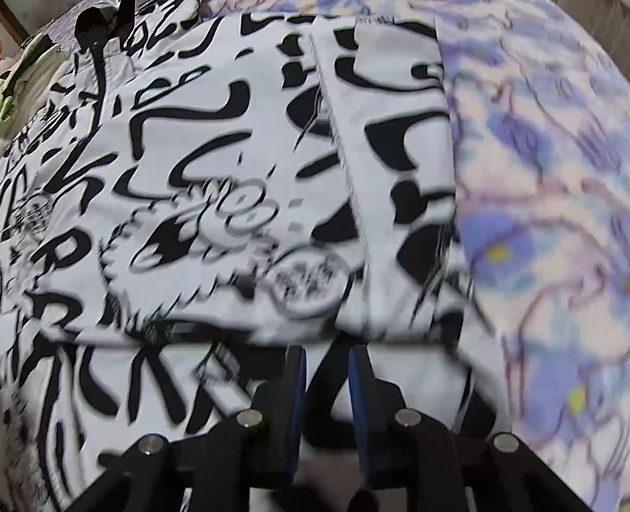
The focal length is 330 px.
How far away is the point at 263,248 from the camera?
17.4 cm

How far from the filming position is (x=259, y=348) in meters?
0.15

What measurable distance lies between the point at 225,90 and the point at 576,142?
26.2cm

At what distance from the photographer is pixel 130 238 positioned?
19.5 cm

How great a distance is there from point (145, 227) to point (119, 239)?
0.02 meters

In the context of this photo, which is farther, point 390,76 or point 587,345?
point 390,76

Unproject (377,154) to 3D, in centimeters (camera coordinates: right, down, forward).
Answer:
(3.4, -5.5, 16.9)

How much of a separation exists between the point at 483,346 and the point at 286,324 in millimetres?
88

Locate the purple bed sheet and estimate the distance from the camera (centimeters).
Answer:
(590, 223), 14.3 centimeters

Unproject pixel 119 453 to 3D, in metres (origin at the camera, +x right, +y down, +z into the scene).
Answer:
(-0.109, 0.105, 0.130)

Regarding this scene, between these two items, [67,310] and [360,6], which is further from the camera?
[360,6]

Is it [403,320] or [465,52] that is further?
[465,52]

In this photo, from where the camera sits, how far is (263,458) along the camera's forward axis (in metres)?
0.07

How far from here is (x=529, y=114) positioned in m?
0.18

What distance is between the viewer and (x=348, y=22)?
0.23m

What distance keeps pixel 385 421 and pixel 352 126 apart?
0.16 m

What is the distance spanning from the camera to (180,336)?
158mm

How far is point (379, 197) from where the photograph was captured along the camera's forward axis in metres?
0.16
